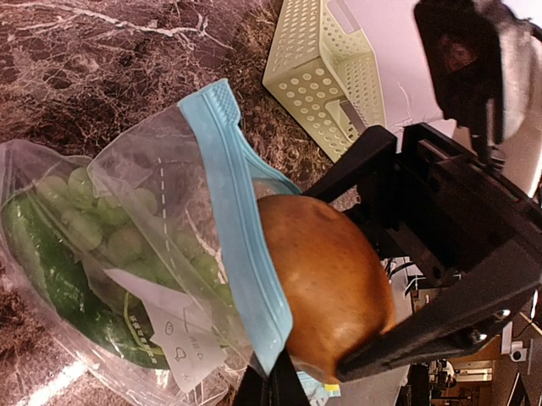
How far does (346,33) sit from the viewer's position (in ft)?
1.56

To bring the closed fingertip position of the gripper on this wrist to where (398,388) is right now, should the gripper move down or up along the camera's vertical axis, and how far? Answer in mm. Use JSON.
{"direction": "down", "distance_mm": 426}

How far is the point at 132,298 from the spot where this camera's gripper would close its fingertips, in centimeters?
8.7

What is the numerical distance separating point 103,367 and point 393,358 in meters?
0.15

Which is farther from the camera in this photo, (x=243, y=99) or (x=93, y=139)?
(x=243, y=99)

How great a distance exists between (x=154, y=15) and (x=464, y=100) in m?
0.24

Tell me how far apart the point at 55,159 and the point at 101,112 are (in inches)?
1.78

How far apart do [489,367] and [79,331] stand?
4.92 metres

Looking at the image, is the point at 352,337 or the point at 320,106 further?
the point at 320,106

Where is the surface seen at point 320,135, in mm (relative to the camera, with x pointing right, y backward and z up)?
(74, -367, 89)

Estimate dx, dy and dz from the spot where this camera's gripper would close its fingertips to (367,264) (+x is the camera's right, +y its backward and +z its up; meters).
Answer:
(0.033, -0.002, 0.033)

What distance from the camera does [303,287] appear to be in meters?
0.08

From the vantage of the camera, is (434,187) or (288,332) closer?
(288,332)

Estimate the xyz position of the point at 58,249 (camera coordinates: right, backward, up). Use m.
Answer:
(-0.111, -0.128, -0.024)

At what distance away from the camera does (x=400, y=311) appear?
63.6 cm

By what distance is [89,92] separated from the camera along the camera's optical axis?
6.18 inches

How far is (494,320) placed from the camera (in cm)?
8.1

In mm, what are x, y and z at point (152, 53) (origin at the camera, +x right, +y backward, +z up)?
(-89, -200, 120)

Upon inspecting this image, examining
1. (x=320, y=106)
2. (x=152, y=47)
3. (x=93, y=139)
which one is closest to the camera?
(x=93, y=139)

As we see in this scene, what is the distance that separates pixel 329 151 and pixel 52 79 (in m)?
0.34

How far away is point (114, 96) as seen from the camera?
0.564ft

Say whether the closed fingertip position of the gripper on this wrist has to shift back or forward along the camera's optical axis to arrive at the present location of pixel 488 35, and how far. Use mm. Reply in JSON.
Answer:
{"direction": "back", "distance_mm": 40}

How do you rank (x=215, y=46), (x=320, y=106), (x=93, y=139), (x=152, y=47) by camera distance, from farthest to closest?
1. (x=320, y=106)
2. (x=215, y=46)
3. (x=152, y=47)
4. (x=93, y=139)

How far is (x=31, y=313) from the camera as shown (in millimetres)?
113

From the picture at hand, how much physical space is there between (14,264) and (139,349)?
0.274ft

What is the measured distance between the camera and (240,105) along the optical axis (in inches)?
10.88

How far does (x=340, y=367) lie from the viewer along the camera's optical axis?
85 millimetres
